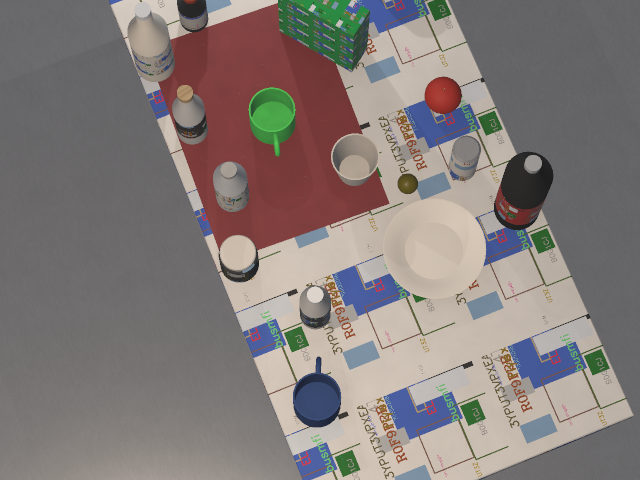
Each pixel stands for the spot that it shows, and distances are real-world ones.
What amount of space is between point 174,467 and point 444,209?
1.049m

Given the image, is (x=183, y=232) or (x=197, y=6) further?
(x=183, y=232)

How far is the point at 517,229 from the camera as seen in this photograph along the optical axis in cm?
387.3

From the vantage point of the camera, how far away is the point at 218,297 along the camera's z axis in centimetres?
464.2

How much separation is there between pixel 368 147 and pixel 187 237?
0.929 meters

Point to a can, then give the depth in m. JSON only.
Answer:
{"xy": [464, 158], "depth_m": 3.772}

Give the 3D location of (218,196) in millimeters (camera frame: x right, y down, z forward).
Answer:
(-191, -82, 3813)

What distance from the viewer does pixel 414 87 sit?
12.944 feet

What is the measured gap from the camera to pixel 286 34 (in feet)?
13.010

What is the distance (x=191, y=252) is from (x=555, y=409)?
1.177 metres

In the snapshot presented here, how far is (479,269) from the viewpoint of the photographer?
3834 mm

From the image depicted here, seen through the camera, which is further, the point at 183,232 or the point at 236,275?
the point at 183,232

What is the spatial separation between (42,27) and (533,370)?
5.336 ft

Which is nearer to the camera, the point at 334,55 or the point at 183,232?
the point at 334,55

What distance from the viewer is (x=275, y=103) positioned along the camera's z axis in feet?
12.900

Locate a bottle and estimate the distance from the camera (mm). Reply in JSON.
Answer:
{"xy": [315, 307], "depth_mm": 3692}

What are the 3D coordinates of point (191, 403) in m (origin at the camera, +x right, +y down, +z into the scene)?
(-0.290, 0.369, 4.583)

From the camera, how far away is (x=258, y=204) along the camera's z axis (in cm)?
388.8

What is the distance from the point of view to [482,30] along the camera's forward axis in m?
4.797
